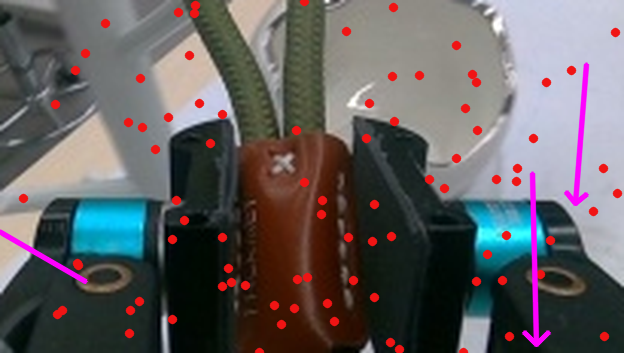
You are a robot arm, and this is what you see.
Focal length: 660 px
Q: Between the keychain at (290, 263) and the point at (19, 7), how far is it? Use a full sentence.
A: distance from the point at (19, 7) to the keychain at (290, 263) is roughly 1823 millimeters
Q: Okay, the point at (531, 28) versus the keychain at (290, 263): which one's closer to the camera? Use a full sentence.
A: Weighing the point at (531, 28) against the keychain at (290, 263) for camera distance, the nearer is the keychain at (290, 263).
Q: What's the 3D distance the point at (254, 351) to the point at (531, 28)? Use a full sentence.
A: The Euclidean distance from the point at (254, 351) to the point at (531, 28) measures 445 millimeters.
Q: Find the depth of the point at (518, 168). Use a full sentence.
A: The image puts the point at (518, 168) at a depth of 393 millimeters.
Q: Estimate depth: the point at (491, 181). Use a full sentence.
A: The camera sees the point at (491, 181) at a depth of 374 millimeters.
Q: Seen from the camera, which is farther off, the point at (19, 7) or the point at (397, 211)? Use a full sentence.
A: Out of the point at (19, 7) and the point at (397, 211), the one further from the camera is the point at (19, 7).
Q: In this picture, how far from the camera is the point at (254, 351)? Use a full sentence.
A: The distance from the camera to the point at (254, 351) is 96 millimeters.
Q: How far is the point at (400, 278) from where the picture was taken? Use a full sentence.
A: The point at (400, 278) has a depth from the camera of 86 millimeters.
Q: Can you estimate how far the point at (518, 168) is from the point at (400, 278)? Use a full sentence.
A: Taking depth into account, the point at (400, 278) and the point at (518, 168) are 325 millimeters apart.
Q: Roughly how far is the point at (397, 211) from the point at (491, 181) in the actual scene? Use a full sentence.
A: The point at (491, 181) lies at a distance from the point at (397, 211) of about 299 millimeters.
